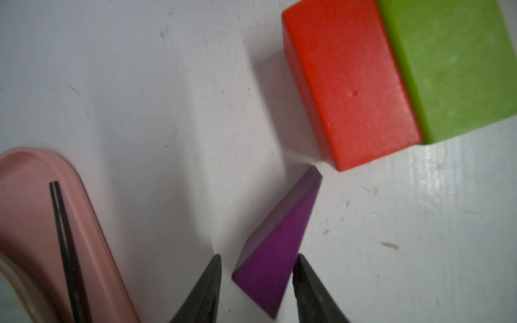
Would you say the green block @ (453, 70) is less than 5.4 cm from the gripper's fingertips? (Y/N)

N

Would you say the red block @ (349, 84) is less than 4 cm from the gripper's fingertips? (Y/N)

N

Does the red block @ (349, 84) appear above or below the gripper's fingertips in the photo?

above

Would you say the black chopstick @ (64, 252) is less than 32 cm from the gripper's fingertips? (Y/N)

Y

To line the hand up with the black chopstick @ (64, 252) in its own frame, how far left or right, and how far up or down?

13.4 cm to the left and 2.4 cm down

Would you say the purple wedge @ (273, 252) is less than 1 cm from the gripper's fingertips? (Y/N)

N

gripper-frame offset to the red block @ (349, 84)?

3.2 cm to the right, 8.1 cm up and 0.5 cm forward

